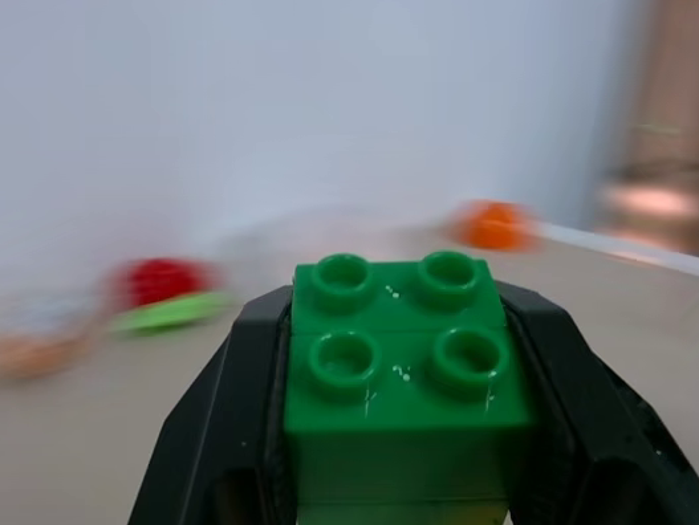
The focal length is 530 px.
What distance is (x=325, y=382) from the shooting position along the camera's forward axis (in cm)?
6.4

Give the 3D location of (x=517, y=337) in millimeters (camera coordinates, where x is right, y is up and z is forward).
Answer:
(23, -10, 72)

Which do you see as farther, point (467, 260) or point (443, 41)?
point (443, 41)

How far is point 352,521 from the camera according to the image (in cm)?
7.7

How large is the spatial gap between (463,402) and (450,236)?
0.772m

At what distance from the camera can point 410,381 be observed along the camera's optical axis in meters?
0.068

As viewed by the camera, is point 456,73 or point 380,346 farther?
point 456,73

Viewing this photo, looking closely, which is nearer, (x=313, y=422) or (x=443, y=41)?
(x=313, y=422)

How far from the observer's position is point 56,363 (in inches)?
17.27

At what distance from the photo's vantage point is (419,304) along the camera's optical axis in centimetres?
7.8

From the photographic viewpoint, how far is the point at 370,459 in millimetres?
67

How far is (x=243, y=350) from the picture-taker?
0.068 metres

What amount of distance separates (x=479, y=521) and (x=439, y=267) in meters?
0.039

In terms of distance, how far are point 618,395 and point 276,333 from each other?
43 millimetres

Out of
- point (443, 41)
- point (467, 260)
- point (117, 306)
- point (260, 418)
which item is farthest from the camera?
point (443, 41)

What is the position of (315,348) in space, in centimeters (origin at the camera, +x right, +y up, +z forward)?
(-0.4, -1.1, 6.8)

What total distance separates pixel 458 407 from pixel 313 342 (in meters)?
0.020

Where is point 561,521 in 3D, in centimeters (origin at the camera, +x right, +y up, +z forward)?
(2.5, -3.0, 6.0)

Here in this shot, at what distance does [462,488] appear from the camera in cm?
7.1

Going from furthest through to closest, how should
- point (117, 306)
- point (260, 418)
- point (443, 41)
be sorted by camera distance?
point (443, 41) > point (117, 306) > point (260, 418)

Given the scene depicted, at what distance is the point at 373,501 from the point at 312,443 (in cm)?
1.7

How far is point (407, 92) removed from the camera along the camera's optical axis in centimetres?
81.3
